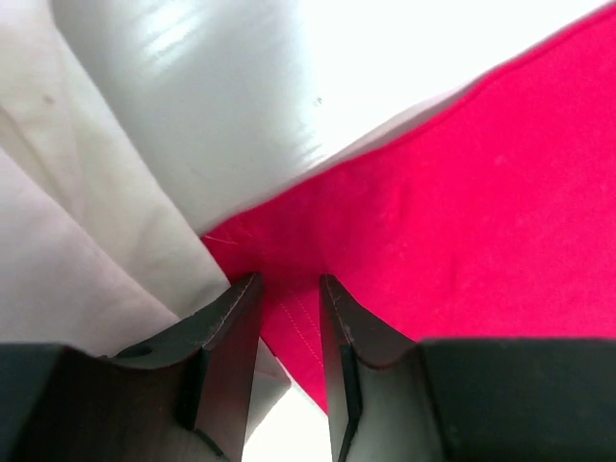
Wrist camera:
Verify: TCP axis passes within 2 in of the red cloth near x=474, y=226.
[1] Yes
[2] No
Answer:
[2]
